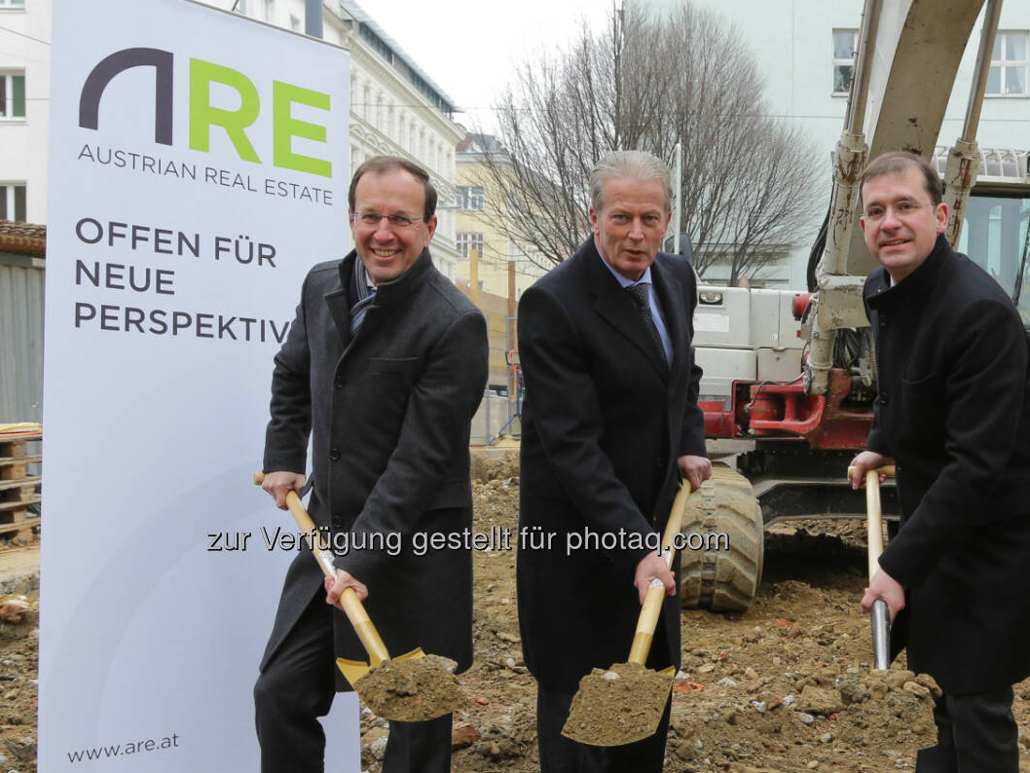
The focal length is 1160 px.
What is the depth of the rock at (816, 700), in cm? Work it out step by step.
Edge pixels: (795, 697), (845, 705)
True span ≈ 22.6 cm
Span in the image = √((845 − 795)² + (705 − 697)²) = 51 px
Depth = focal length × true span ÷ span in the image = 1160 × 22.6 ÷ 51 = 514.0 cm
